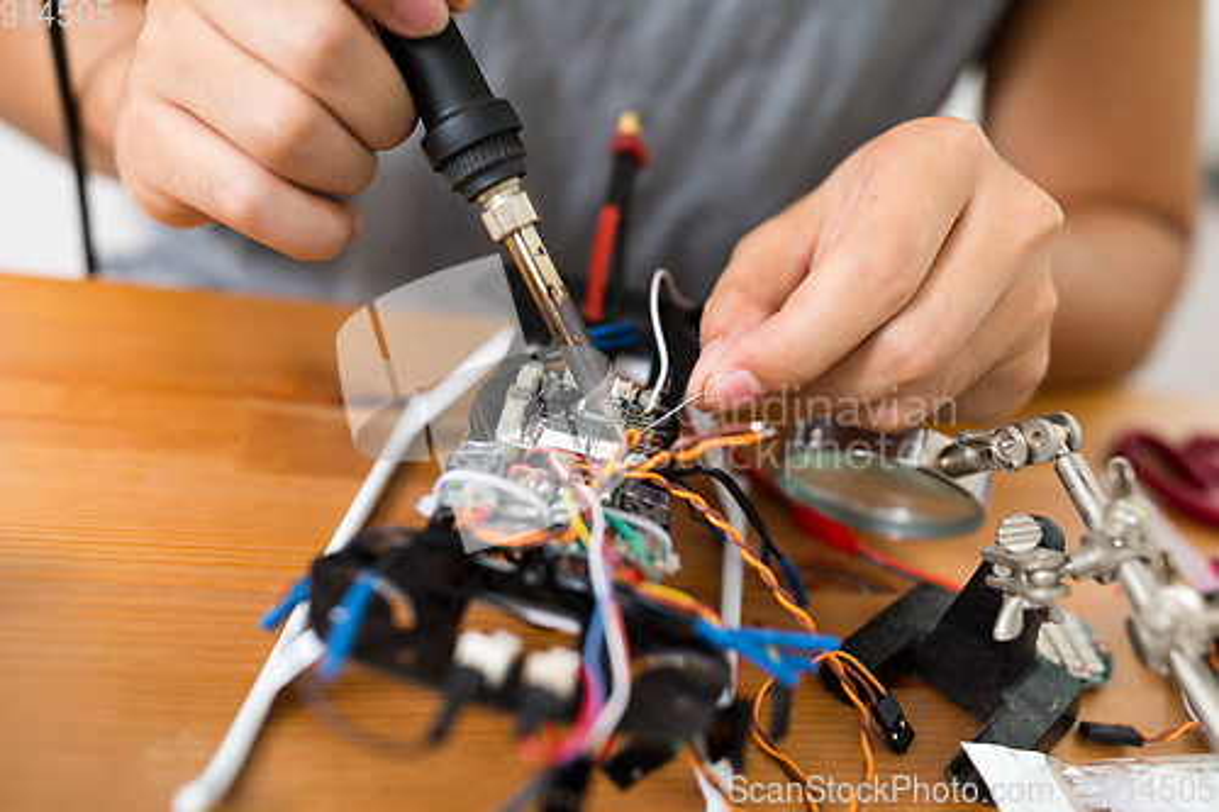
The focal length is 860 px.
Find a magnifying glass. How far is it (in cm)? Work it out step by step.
Location: (881, 479)
Opposite edges: (783, 454), (986, 505)
Size in pixels = √((986 − 783)² + (505 − 454)²) = 209 px
Real size ≈ 5.8 cm
Depth = focal length × real size ÷ size in pixels = 860 × 5.8 ÷ 209 = 23.9 cm
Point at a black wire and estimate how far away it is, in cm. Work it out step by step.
Location: (71, 135)
Opposite edges: (57, 3), (93, 274)
Size in pixels = √((93 − 57)² + (274 − 3)²) = 273 px
Real size ≈ 9.3 cm
Depth = focal length × real size ÷ size in pixels = 860 × 9.3 ÷ 273 = 29.3 cm
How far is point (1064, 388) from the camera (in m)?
0.35
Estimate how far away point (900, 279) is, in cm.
20.3
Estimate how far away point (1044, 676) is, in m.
0.20
